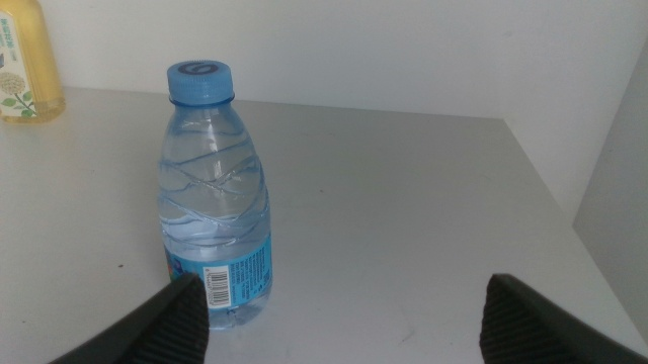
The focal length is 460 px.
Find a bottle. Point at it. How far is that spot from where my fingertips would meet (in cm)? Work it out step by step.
Where the fingertips would meet: pixel (345, 307), depth ≈ 11.9 cm
Bottle: pixel (213, 197), depth ≈ 24.2 cm
Ahead = object depth - fingertip depth = 24.2 - 11.9 = 12.3 cm
Right of the fingertips ≈ -6.2 cm
Down from the fingertips ≈ -2.5 cm
Straight-line distance = sqrt(ahead^2 + right^2 + down^2) = sqrt(12.3^2 + (-6.2)^2 + (-2.5)^2) = 14.0 cm
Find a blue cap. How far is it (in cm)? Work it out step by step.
Position in the image: (200, 87)
Edges: (169, 86), (231, 79)
Size in the image = sqrt((231 - 169)^2 + (86 - 79)^2) = 62 px
Actual size ≈ 2.9 cm
Depth = focal length * actual size / size in the image = 460 * 2.9 / 62 = 21.5 cm
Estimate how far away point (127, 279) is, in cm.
33.2
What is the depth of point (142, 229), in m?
0.386
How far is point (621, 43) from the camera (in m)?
0.574
